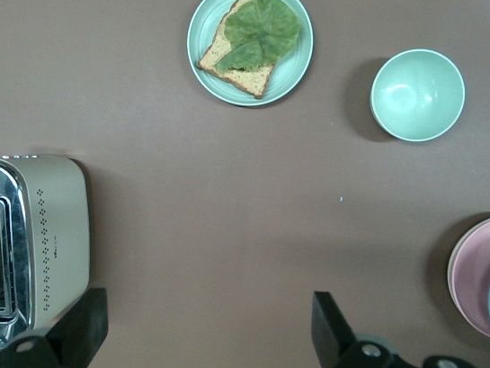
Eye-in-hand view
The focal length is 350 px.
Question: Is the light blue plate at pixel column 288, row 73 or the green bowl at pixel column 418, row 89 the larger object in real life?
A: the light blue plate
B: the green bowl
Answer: A

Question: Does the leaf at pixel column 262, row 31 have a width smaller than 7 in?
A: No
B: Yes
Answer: B

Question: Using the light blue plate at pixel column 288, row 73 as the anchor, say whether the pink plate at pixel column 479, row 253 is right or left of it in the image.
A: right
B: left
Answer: A

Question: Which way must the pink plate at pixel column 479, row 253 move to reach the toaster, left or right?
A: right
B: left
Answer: B

